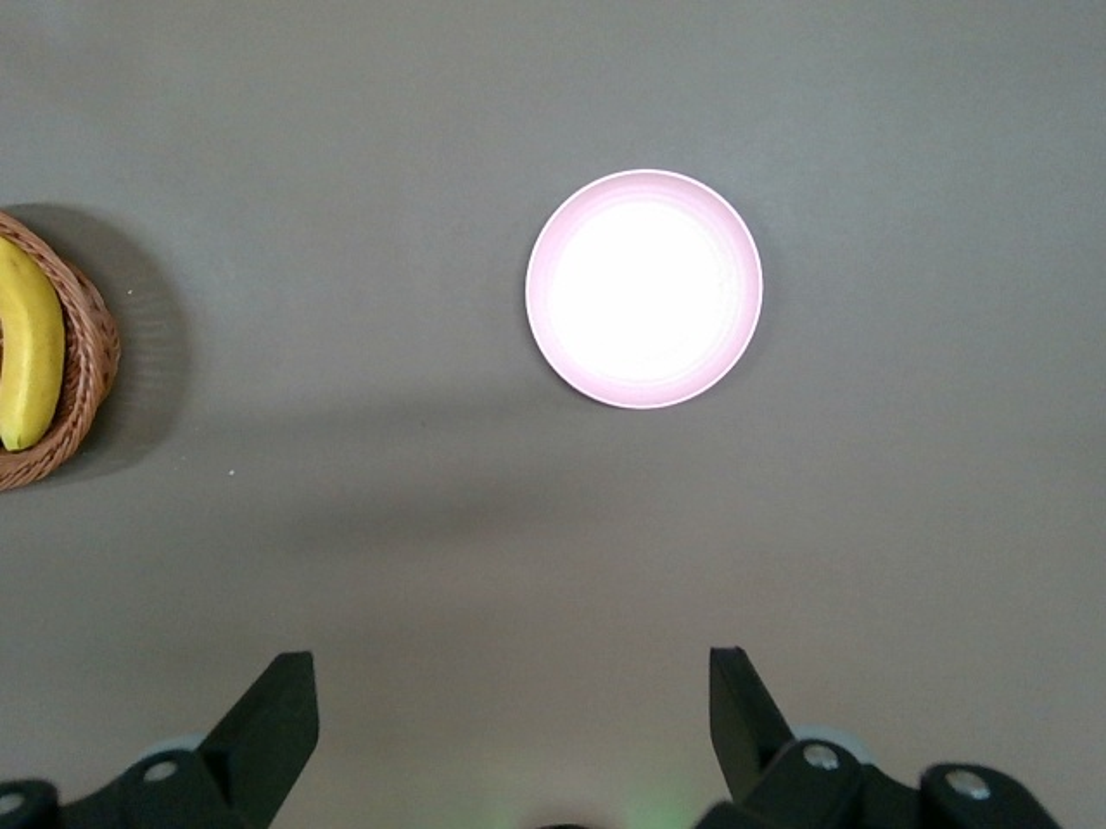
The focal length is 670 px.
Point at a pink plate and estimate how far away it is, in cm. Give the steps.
Location: (643, 289)
Opposite edges: (643, 170), (643, 410)
Size in pixels = 410 - 170 = 240 px
Actual size: about 19.9 cm
Depth = focal length * actual size / size in pixels = 670 * 19.9 / 240 = 55.6 cm
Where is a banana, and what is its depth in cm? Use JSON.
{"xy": [30, 367], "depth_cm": 55.8}
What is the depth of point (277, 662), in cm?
14.3
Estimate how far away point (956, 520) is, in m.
0.604
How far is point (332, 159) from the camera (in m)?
0.570
